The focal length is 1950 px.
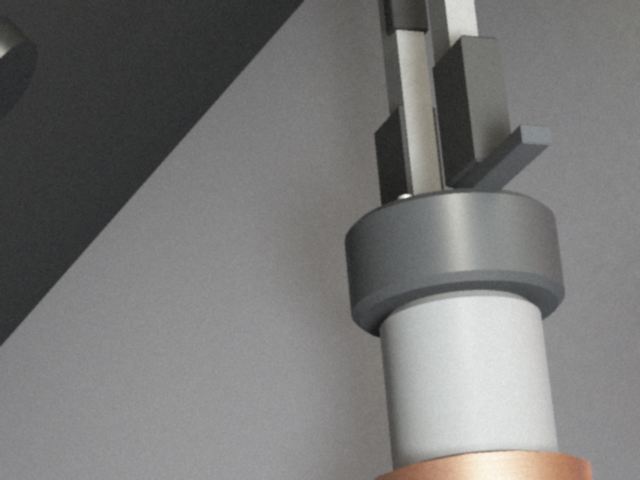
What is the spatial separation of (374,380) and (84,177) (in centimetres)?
11.8

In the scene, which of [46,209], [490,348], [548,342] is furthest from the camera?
[548,342]

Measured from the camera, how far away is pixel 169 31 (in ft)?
2.064

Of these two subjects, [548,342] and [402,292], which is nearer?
[402,292]

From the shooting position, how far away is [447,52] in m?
0.601

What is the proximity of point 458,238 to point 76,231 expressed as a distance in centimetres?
14.6

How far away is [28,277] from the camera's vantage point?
2.094ft

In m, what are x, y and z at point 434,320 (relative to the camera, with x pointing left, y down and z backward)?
(-0.034, 0.024, -0.575)

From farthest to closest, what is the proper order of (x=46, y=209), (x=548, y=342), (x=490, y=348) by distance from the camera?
(x=548, y=342), (x=46, y=209), (x=490, y=348)

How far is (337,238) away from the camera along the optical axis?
68.1cm

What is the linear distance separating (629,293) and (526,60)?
10.2cm

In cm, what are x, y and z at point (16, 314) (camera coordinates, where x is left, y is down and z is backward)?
(10.1, 2.5, -64.7)

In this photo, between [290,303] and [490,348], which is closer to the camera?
[490,348]

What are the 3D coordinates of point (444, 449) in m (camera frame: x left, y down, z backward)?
(-0.036, 0.060, -0.562)

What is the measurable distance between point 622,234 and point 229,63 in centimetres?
15.2

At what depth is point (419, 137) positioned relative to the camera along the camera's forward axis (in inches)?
24.95

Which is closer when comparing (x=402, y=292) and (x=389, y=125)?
(x=402, y=292)

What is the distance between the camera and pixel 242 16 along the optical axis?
680 mm

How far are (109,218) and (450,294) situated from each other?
149 mm

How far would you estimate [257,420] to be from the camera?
0.645m

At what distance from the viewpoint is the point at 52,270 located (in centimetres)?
65.4

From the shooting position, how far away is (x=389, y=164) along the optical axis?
0.642m
